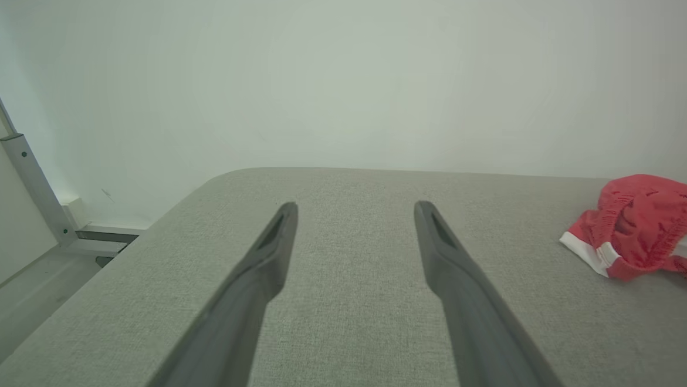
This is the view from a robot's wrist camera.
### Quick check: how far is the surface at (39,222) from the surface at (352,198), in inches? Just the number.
32.8

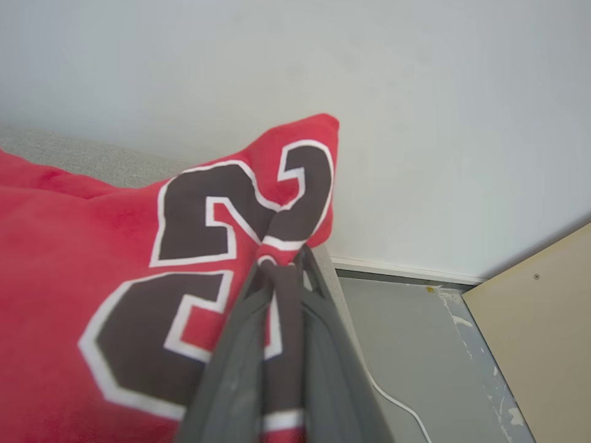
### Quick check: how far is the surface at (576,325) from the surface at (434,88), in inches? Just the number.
27.0

